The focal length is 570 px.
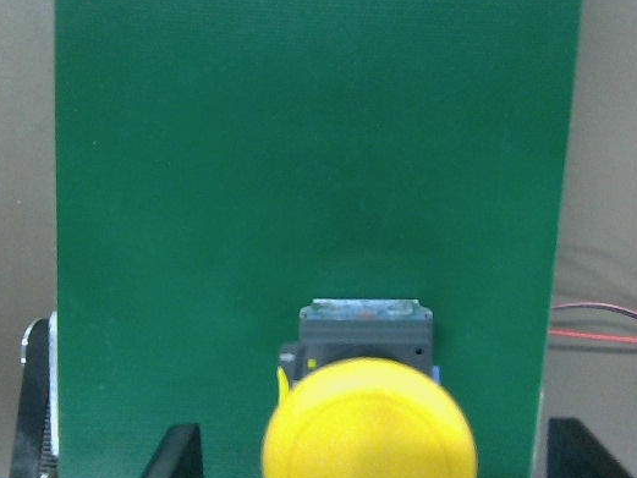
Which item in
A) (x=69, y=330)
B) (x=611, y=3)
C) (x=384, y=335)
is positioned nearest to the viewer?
(x=384, y=335)

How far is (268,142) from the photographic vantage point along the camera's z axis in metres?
0.168

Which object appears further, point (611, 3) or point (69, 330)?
point (611, 3)

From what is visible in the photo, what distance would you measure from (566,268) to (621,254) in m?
0.024

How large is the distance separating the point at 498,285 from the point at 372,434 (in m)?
0.066

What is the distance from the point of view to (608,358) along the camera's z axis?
245mm

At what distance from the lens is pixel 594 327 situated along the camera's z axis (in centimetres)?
24.4

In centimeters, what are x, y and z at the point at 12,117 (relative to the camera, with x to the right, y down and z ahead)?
(-12.9, -5.1, 24.1)

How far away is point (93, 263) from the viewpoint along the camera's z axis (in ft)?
0.571

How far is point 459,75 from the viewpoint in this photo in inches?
6.39

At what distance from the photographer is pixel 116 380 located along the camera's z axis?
0.588ft

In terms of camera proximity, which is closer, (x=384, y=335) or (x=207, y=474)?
(x=384, y=335)

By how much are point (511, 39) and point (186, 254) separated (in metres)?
0.114

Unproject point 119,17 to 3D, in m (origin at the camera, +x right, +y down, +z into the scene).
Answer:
(-0.057, -0.064, 0.164)

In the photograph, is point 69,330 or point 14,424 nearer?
point 69,330

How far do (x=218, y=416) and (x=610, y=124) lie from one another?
19.1cm

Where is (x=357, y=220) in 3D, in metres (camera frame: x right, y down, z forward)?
(0.012, -0.005, 0.170)

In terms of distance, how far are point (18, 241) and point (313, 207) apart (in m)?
0.150

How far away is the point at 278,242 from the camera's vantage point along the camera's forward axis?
0.563ft

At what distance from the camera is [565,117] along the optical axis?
0.529ft

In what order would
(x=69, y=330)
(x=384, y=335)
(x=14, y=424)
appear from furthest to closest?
(x=14, y=424) → (x=69, y=330) → (x=384, y=335)

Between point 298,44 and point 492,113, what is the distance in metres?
0.059

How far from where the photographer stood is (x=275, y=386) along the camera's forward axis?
0.178 m
